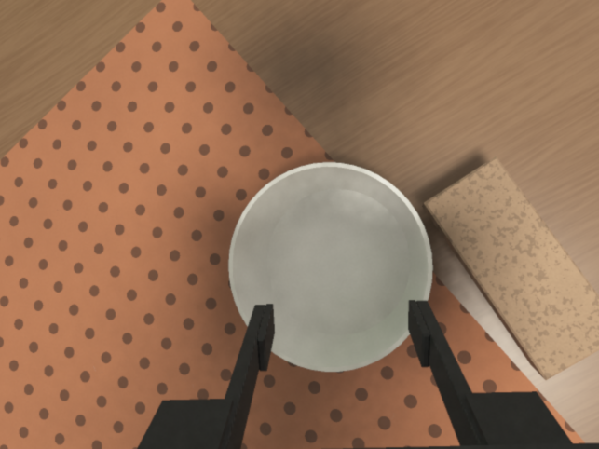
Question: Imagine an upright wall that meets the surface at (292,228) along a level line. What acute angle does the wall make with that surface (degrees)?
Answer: 90 deg.

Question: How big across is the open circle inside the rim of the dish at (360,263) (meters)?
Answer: 0.072 meters.

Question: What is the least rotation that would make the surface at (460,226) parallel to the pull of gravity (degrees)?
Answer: 90 deg.

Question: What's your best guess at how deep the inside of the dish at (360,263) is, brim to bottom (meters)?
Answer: 0.023 meters.

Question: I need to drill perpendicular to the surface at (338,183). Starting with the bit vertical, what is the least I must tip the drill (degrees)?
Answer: 68 deg.

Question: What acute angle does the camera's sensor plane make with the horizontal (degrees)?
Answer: 14 deg.

